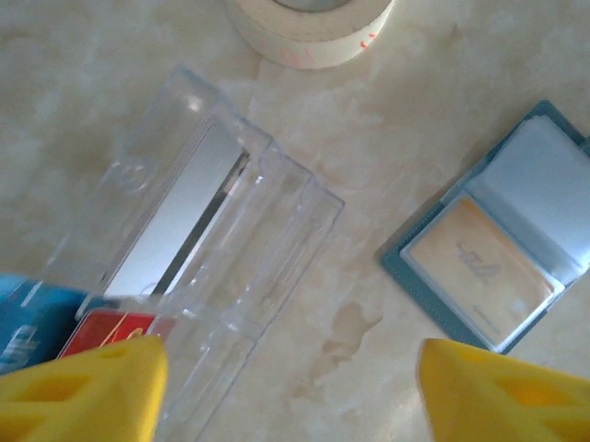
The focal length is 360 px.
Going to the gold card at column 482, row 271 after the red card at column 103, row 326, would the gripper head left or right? right
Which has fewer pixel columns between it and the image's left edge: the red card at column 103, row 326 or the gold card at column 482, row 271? the red card
